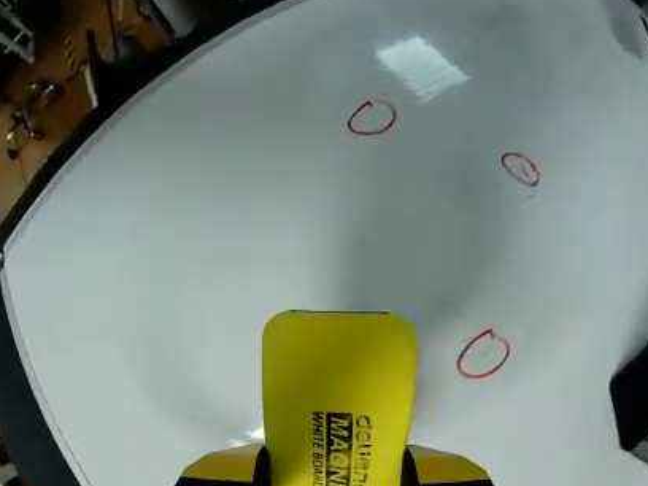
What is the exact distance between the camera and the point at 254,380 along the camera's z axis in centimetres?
19.3

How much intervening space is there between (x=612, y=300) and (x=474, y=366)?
4.83 inches

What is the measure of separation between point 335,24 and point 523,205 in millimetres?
202

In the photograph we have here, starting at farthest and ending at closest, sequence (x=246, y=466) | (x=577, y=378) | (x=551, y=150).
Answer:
(x=551, y=150)
(x=577, y=378)
(x=246, y=466)

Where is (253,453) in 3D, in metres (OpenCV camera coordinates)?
(-0.021, 0.059, 0.080)

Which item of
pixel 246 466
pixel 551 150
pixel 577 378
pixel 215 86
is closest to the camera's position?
pixel 246 466

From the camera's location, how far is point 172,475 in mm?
186

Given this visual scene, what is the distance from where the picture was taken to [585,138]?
0.196 metres

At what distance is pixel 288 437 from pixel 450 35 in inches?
11.49

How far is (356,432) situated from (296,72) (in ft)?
0.777

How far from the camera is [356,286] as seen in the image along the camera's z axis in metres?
0.196

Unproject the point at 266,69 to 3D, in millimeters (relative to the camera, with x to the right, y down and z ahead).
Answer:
(-45, -137, 234)

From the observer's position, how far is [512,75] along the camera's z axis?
21.2 cm

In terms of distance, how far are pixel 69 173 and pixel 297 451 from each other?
0.316 m

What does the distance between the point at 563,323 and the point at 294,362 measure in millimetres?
187

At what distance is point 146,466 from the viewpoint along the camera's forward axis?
189 mm

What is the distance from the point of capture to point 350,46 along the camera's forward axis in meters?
0.230

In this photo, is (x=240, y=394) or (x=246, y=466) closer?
(x=246, y=466)

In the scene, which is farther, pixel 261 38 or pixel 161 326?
pixel 261 38

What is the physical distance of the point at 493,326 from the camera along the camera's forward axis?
0.596 ft

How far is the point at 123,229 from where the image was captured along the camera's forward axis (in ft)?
0.738

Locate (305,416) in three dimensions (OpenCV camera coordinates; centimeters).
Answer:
(-0.6, 4.9, 8.7)
